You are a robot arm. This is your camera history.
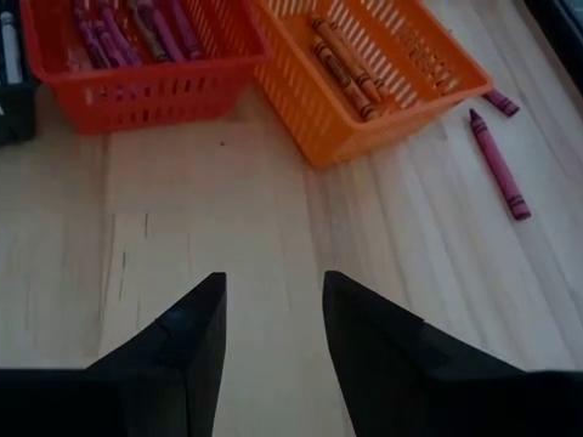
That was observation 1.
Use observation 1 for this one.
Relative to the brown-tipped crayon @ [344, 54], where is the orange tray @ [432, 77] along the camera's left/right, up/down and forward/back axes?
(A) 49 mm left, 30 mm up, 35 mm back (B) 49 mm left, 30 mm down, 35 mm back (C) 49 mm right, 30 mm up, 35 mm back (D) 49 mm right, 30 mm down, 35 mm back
D
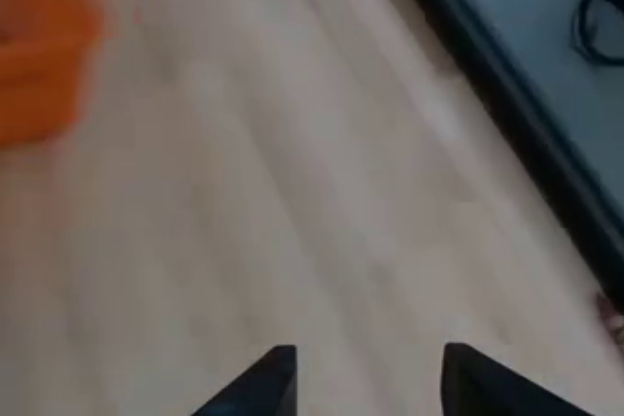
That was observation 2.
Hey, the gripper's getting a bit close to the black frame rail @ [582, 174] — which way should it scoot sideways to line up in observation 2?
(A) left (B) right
B
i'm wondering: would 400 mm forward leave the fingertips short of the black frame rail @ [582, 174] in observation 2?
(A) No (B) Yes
A
